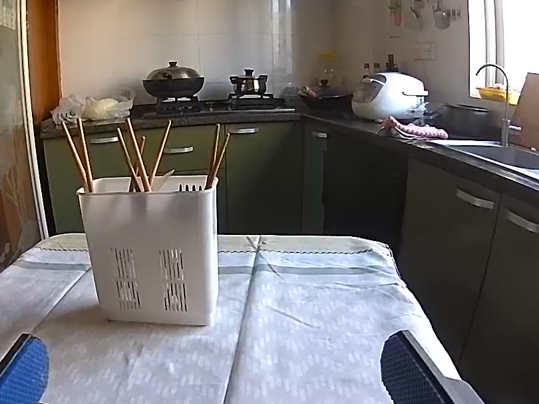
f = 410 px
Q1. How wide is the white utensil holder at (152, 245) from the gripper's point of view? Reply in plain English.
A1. The width across the white utensil holder at (152, 245) works out to 13.9 cm.

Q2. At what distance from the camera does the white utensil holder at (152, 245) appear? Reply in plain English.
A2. From where the picture was taken, the white utensil holder at (152, 245) is about 41.8 cm away.

